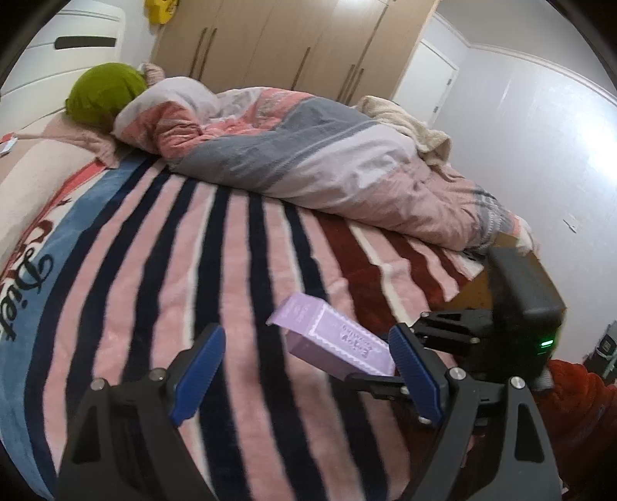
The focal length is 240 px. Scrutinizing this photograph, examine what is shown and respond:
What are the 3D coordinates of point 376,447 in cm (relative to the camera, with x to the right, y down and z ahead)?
(7.1, 19.2, 18.0)

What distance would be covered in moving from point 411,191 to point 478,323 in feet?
1.270

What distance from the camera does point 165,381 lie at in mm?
66

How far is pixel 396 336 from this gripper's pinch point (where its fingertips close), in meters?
0.050

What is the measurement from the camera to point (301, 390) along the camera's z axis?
211 millimetres

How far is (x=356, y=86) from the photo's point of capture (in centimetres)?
161.7

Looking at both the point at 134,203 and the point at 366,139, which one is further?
the point at 366,139

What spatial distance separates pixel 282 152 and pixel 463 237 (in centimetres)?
51.2

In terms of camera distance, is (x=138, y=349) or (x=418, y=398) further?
(x=138, y=349)

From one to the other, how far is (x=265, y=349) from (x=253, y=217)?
9.48 inches

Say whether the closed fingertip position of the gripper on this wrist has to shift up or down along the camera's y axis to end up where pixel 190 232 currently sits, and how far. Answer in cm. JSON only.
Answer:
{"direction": "up", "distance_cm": 7.7}

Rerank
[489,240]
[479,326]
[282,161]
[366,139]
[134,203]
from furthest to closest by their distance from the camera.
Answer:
[489,240]
[366,139]
[282,161]
[134,203]
[479,326]

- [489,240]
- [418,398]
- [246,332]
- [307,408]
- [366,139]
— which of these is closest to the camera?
[418,398]

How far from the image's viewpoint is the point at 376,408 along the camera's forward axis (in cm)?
21.4

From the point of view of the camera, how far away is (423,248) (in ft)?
1.679

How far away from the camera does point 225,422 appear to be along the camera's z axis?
16.2 centimetres

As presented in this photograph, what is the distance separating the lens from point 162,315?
213 millimetres

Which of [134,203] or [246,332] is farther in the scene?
[134,203]

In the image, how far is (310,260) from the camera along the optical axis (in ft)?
1.165

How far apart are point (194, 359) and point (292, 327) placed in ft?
0.309

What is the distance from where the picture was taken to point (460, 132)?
2.045m

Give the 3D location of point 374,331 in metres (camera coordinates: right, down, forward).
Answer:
(0.087, 0.092, 0.292)

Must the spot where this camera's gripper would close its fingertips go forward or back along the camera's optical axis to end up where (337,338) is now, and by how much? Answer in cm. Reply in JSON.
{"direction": "forward", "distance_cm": 3.9}

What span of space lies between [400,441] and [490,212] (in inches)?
27.49

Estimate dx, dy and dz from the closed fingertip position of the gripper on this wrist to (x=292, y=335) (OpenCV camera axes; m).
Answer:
(-0.011, 0.020, 0.038)

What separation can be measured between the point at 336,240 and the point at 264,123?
0.408m

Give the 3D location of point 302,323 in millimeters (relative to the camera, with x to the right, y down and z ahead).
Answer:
(-4, 46, 170)
